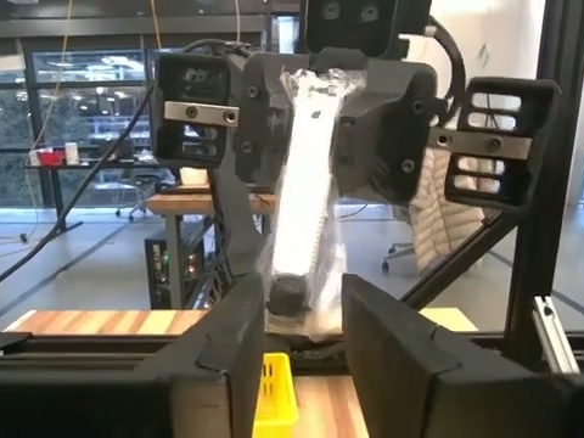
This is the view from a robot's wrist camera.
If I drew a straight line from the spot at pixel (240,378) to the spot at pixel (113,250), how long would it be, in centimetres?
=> 392.2
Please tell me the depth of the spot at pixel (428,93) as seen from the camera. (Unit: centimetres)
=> 16.0
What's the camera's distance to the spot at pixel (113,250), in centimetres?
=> 360.4
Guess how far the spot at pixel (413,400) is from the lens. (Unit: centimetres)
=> 6.6
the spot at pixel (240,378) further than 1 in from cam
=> yes
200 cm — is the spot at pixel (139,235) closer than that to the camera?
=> no
